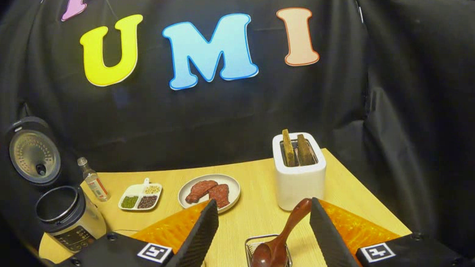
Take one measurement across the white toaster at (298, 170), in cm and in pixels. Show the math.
Real size ≈ 11.8 cm
Edges: (276, 173), (326, 168)
Apparent size = √((326 - 276)² + (173 - 168)²) = 50 px
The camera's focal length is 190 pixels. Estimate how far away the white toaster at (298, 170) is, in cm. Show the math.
Depth = focal length · real size / apparent size = 190 · 11.8 / 50 = 44.8 cm
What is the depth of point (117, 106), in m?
0.641
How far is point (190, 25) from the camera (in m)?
0.646
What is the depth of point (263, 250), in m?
0.276
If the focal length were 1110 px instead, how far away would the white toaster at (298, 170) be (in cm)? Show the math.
Depth = focal length · real size / apparent size = 1110 · 11.8 / 50 = 262.0 cm
